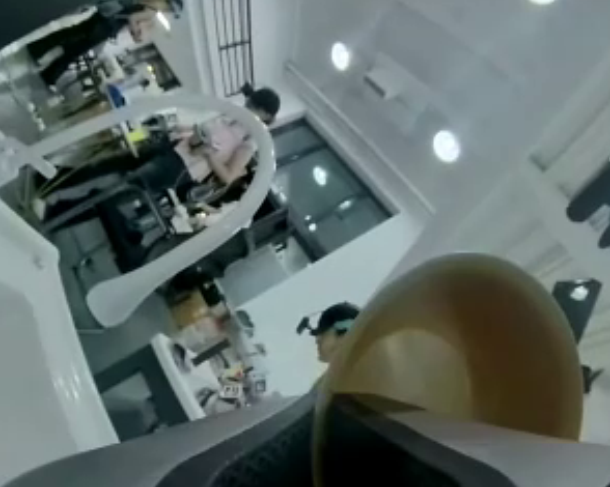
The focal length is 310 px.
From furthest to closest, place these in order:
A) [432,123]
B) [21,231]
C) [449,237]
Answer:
[432,123] > [449,237] > [21,231]

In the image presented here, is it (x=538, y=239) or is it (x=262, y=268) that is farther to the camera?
(x=262, y=268)

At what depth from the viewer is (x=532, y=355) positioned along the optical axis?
122 millimetres

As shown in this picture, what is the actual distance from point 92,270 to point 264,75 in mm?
5518

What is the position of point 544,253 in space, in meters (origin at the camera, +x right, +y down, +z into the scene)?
(1.582, 0.067, 1.784)

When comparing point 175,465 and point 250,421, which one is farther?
point 250,421

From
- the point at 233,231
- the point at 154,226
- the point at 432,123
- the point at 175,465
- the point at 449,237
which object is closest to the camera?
the point at 175,465

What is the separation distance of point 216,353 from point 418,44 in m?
4.476

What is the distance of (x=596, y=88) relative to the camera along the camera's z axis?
1120 millimetres

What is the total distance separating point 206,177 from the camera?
175.9 cm

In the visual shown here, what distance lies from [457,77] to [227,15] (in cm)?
380.0

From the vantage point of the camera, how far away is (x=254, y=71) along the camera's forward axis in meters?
5.801

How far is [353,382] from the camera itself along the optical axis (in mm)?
126

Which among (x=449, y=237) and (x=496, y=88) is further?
(x=496, y=88)

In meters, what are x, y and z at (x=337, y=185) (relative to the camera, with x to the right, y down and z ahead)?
(0.584, -1.062, 5.682)

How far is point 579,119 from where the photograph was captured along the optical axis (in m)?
1.267

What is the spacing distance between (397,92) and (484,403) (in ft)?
16.822

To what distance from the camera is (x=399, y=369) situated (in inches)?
5.22

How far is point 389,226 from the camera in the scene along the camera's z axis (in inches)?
197.29

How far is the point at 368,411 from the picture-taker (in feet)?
0.293

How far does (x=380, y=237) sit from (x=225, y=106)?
188.84 inches

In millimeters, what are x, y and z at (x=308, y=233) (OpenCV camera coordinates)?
(52, -174, 5283)

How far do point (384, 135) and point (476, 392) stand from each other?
5484 millimetres
